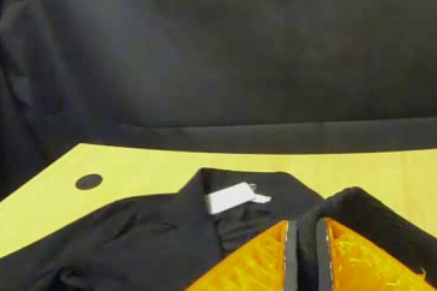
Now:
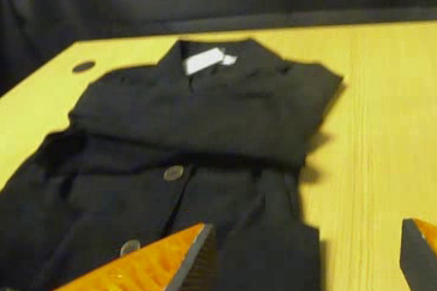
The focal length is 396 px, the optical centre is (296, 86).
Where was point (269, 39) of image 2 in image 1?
[306, 166]
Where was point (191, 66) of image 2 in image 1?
[216, 204]
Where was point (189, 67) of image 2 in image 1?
[213, 206]
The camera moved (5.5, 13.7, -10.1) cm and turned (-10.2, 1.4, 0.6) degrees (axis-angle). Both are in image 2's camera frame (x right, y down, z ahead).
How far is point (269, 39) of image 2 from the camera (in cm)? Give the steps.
In image 1: (306, 166)
Lens distortion: too large to triangulate
Depth by eye ≈ 75.0 cm
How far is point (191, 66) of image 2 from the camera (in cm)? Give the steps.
In image 1: (216, 204)
Lens distortion: too large to triangulate
Depth by eye ≈ 67.4 cm
